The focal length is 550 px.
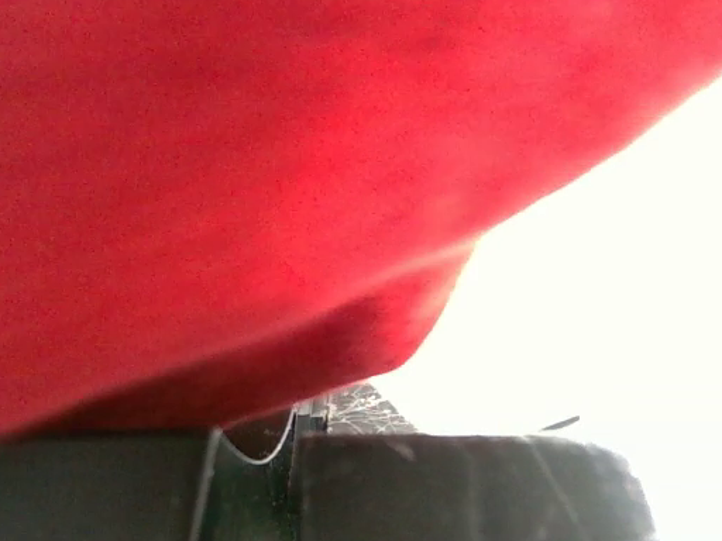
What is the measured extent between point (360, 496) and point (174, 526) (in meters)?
0.012

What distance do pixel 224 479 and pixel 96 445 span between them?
1.2 cm

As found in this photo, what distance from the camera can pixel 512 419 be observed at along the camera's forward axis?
0.492m

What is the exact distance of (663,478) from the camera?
806mm

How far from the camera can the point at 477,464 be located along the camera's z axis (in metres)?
0.033

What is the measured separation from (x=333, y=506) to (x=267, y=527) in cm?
2.5

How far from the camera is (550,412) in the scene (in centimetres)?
57.1

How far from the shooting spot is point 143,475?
0.105 ft

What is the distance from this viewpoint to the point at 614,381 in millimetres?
618

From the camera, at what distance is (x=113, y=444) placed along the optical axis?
0.109 feet

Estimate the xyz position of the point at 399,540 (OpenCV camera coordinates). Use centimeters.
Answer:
(0.2, 1.5, 3.0)

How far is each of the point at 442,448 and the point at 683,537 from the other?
37.17 inches

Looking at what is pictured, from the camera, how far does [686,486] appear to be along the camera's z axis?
788mm

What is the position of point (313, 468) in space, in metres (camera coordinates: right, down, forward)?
(-0.004, 0.015, 0.041)

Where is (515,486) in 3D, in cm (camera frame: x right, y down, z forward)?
(0.9, 1.3, 3.2)

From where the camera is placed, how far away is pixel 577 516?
1.23 inches
